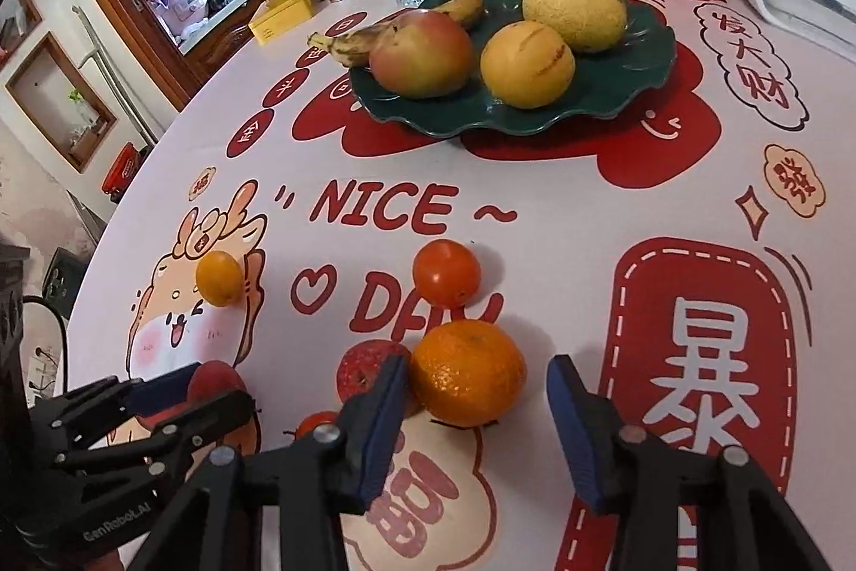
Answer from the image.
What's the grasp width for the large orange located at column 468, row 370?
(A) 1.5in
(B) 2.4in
(A)
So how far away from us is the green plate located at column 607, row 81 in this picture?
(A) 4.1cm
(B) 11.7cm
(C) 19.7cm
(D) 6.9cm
(C)
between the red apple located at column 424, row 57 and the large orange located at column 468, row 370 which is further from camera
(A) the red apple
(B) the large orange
(A)
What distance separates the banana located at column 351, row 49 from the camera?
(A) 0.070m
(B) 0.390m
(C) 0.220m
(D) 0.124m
(C)
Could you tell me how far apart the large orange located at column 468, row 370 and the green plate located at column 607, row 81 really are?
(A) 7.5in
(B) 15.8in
(A)
